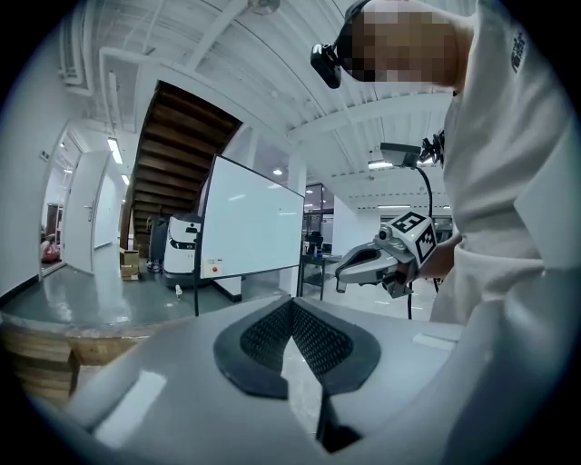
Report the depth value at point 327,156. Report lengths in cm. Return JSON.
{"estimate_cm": 248.7}

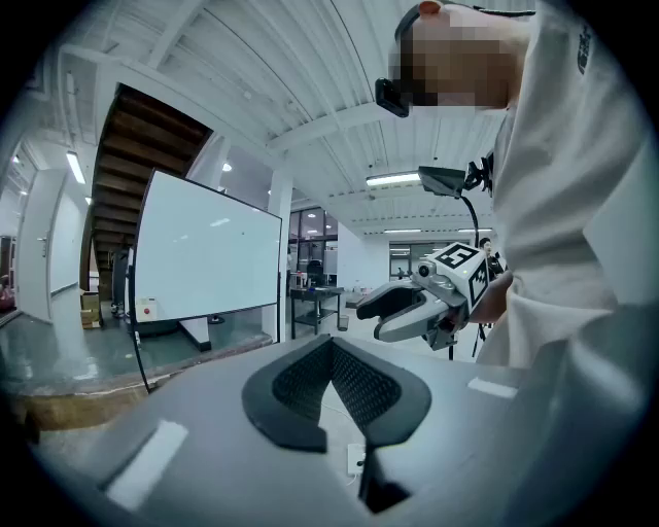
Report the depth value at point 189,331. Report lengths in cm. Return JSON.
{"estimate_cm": 127.0}

